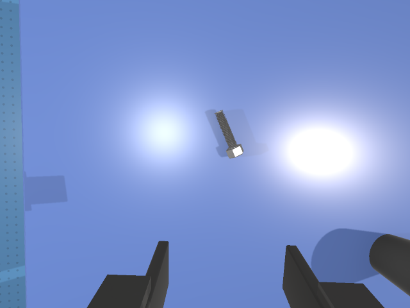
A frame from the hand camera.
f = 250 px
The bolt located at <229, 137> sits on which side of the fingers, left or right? right
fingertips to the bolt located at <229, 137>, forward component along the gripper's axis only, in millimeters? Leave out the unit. 145
